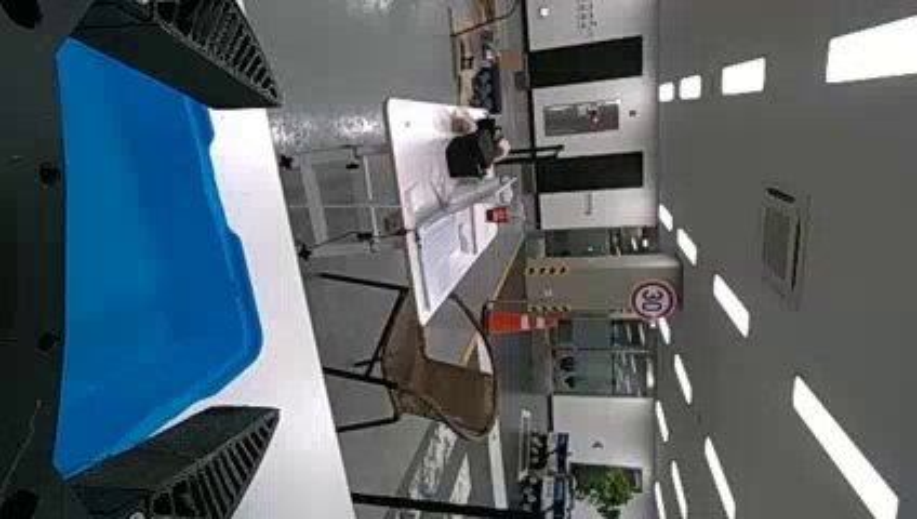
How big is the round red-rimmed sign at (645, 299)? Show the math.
Real size: about 45.2 cm
Endpoints: (630, 299), (675, 299)
Size in pixels = 675 - 630 = 45 px
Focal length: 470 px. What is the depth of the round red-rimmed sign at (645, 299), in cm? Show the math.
Depth = focal length * real size / size in pixels = 470 * 45.2 / 45 = 472.1 cm
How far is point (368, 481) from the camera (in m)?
2.49
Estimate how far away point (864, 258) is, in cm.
276.2
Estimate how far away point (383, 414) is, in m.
2.70
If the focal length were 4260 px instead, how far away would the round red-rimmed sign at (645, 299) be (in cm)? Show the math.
Depth = focal length * real size / size in pixels = 4260 * 45.2 / 45 = 4278.9 cm
